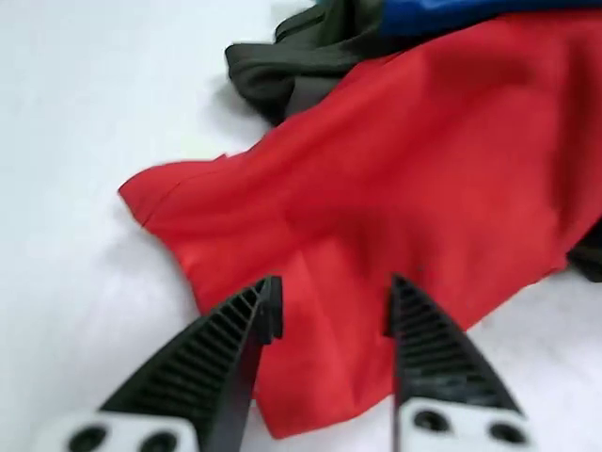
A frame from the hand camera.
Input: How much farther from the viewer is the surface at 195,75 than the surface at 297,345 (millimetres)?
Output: Looks like 127 millimetres.
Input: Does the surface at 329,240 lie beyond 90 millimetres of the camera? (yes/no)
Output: yes
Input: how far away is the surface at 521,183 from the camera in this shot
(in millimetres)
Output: It's roughly 184 millimetres from the lens.
